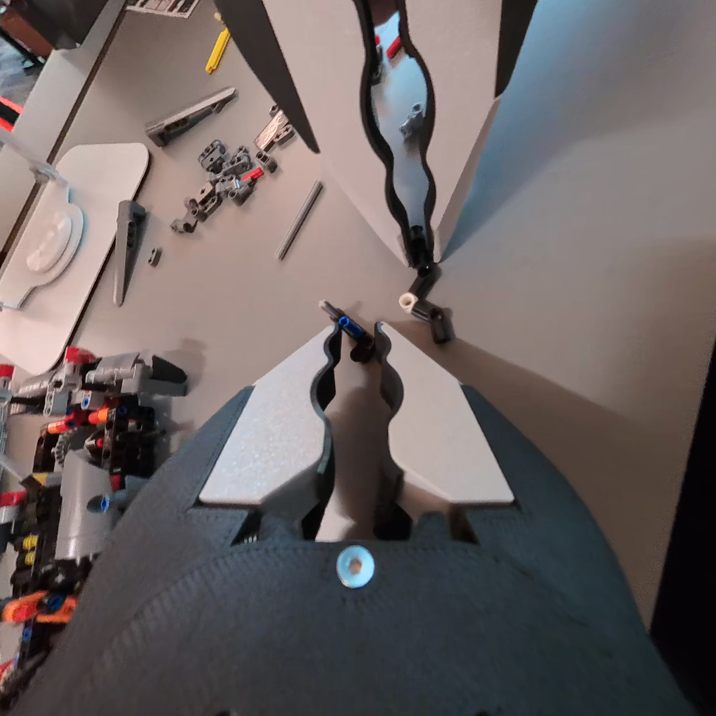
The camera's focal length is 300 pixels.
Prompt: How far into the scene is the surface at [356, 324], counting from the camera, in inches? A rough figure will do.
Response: 6 inches

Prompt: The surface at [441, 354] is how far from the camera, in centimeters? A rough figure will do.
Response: 14 centimeters

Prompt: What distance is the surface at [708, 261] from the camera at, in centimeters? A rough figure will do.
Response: 11 centimeters

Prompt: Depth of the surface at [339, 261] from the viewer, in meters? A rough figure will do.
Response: 0.17 meters

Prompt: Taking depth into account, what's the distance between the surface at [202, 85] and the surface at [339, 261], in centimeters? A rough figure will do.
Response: 25 centimeters

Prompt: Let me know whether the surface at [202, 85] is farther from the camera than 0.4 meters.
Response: no

